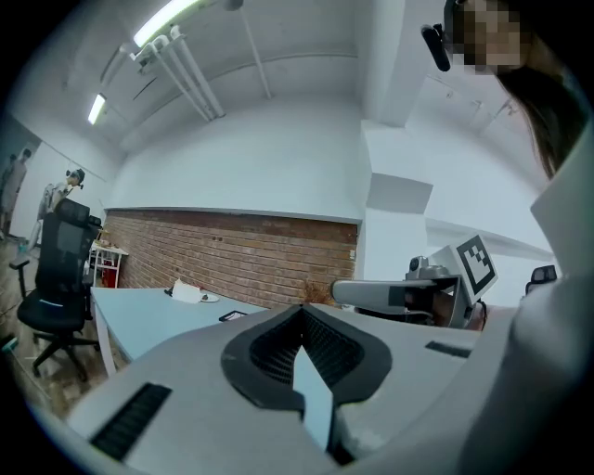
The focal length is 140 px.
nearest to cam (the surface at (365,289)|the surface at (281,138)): The surface at (365,289).
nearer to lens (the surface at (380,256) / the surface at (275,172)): The surface at (380,256).
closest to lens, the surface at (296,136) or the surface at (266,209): The surface at (266,209).
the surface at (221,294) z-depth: 0.976 m.
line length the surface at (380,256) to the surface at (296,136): 1.166 m.
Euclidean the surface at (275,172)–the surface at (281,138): 0.395 m.
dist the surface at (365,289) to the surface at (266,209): 0.896 m.
